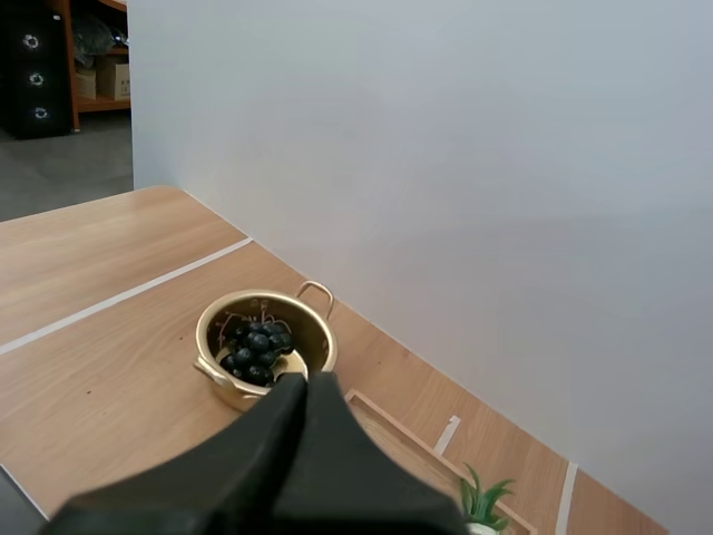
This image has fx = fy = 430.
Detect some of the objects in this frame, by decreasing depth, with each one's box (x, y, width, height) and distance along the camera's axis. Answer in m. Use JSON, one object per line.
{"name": "wooden shelf", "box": [77, 95, 53, 18], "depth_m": 2.144}
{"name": "cardboard box", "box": [97, 56, 33, 44], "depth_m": 2.097}
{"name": "cardboard box", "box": [76, 67, 21, 32], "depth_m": 2.050}
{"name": "clear plastic bag", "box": [72, 13, 45, 55], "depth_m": 1.941}
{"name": "black cabinet", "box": [0, 0, 71, 138], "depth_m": 1.887}
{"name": "gold metal pot", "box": [194, 281, 144, 130], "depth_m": 0.569}
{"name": "wooden tray", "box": [345, 390, 192, 145], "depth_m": 0.521}
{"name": "green potted plant", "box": [460, 464, 55, 71], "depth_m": 0.426}

